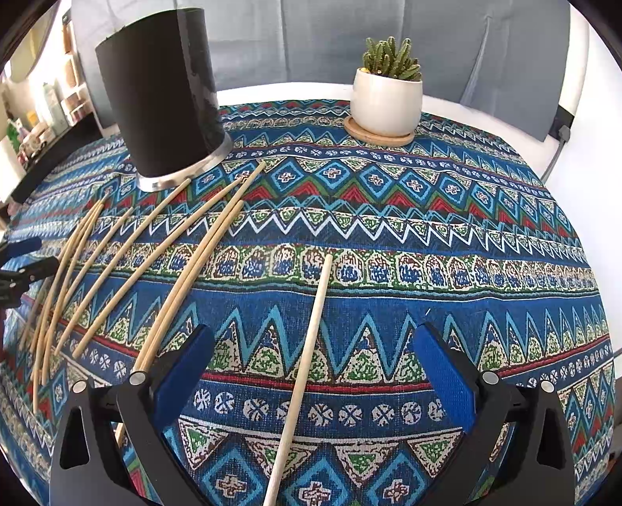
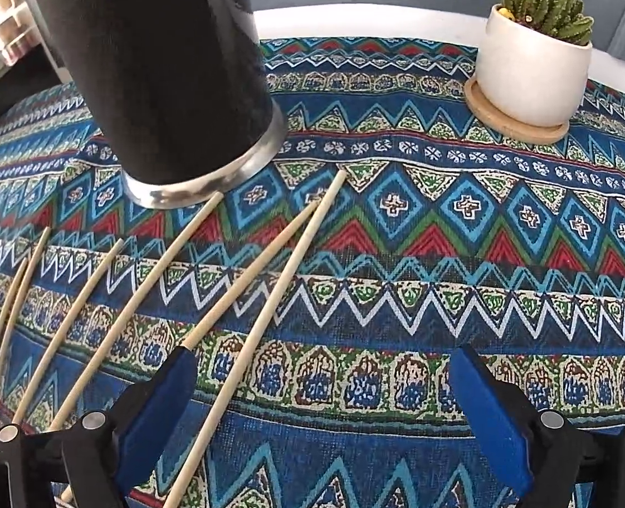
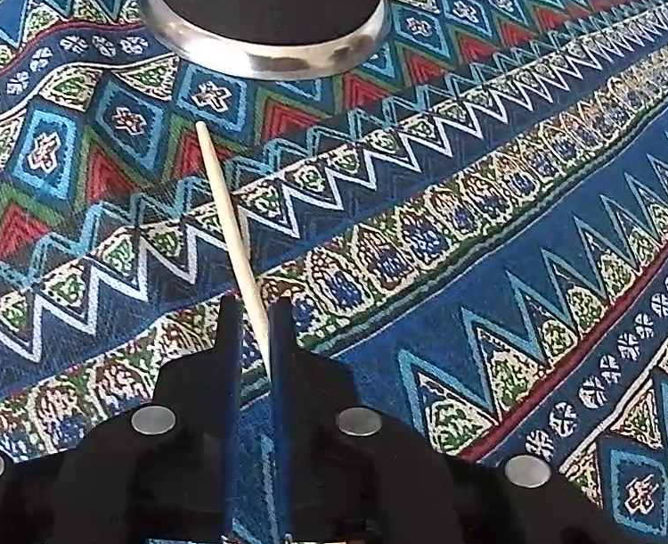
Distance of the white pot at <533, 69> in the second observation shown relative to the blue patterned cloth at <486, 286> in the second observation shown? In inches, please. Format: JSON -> {"result_in": 5}
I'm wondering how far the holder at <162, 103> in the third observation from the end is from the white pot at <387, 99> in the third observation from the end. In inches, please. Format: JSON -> {"result_in": 8}
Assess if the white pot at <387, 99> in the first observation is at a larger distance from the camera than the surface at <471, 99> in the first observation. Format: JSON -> {"result": false}
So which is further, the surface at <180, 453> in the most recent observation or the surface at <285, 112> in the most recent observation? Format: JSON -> {"result": "surface at <285, 112> in the most recent observation"}
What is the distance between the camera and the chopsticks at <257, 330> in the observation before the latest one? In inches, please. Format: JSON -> {"result_in": 5}
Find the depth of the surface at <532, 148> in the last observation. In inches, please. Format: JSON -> {"result_in": 9}
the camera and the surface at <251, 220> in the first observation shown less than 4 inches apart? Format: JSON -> {"result": false}
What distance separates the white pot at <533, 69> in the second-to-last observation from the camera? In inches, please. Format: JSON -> {"result_in": 6}
